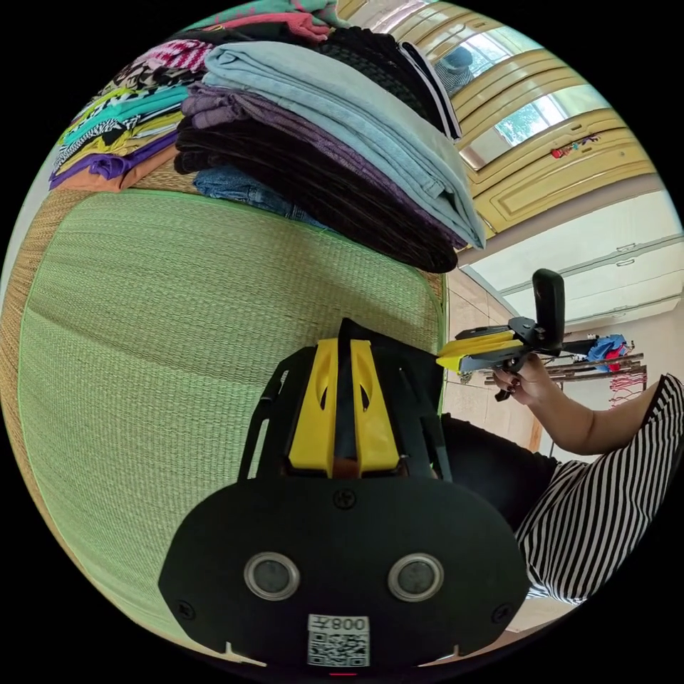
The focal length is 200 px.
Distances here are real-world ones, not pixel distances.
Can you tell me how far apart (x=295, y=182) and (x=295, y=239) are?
0.224 ft

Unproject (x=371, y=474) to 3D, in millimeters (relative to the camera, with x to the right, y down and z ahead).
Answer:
(8, 43, 61)

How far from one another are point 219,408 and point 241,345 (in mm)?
63

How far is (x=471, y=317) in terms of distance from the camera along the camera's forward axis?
144.3 cm

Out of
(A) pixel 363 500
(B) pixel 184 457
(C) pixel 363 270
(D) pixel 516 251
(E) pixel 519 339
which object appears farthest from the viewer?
(D) pixel 516 251

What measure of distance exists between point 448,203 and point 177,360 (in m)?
0.344

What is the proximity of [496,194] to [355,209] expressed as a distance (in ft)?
4.152

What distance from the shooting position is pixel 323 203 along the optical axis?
7.51 inches

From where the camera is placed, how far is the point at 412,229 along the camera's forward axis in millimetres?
219

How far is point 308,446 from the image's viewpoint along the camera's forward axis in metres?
0.067

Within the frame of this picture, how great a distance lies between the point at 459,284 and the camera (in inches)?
55.80

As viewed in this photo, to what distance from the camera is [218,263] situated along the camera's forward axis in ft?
0.576

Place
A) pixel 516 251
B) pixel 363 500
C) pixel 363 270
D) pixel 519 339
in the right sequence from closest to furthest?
1. pixel 363 500
2. pixel 519 339
3. pixel 363 270
4. pixel 516 251

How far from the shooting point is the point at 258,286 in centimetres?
19.1

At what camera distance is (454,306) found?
135.2cm

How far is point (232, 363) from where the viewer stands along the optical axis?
0.171 metres

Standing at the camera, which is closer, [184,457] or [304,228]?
[184,457]

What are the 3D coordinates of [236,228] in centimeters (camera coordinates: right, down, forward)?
(-12.8, -14.0, 18.8)

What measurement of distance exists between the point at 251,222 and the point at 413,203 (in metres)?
0.193

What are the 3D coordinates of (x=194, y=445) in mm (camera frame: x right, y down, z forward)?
(-143, 91, 142)

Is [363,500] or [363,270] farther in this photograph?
[363,270]

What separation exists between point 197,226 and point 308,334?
0.189 meters

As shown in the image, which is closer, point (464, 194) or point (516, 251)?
point (464, 194)
